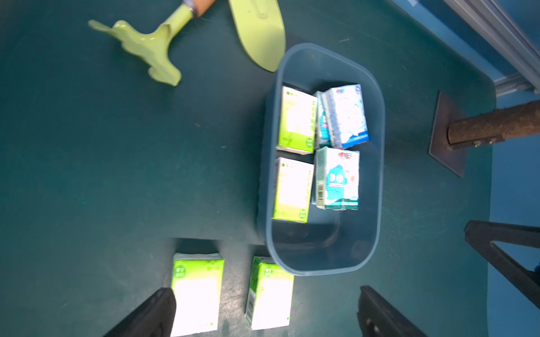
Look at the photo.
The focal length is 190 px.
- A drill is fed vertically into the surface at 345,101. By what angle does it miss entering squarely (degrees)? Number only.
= 5
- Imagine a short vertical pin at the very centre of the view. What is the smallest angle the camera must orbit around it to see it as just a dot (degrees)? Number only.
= 24
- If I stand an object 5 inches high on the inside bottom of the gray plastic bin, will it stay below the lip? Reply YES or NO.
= NO
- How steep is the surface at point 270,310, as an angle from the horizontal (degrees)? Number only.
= 2
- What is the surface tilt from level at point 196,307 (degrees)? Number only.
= 2
